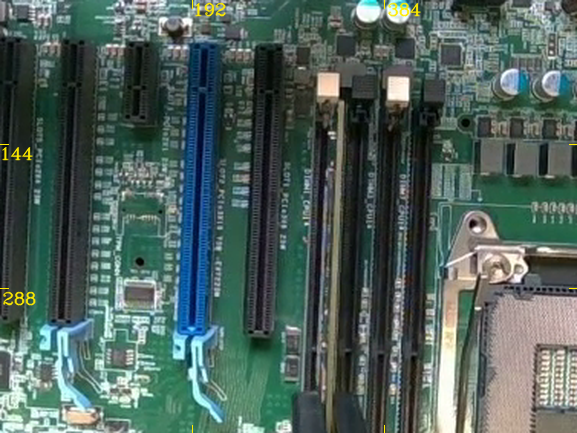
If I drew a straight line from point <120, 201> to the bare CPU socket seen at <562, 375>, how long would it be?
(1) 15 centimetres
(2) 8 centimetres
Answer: (1) 15 centimetres
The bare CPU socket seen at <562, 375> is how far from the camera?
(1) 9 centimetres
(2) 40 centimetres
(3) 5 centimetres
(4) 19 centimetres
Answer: (4) 19 centimetres
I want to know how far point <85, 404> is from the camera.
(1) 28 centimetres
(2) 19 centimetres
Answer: (2) 19 centimetres
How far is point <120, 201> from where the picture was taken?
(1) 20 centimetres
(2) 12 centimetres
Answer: (1) 20 centimetres
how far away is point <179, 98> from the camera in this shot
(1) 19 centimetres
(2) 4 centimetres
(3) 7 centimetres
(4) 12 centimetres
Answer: (1) 19 centimetres
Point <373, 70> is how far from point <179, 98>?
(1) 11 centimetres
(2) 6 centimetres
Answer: (2) 6 centimetres
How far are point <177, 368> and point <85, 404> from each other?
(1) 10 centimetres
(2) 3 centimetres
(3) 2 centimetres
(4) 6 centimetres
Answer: (2) 3 centimetres
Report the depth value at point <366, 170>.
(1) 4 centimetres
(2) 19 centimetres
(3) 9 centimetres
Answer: (2) 19 centimetres
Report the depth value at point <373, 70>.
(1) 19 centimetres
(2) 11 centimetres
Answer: (1) 19 centimetres
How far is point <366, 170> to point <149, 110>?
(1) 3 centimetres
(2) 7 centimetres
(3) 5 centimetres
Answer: (2) 7 centimetres
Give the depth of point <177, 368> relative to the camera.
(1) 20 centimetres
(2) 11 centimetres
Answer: (1) 20 centimetres
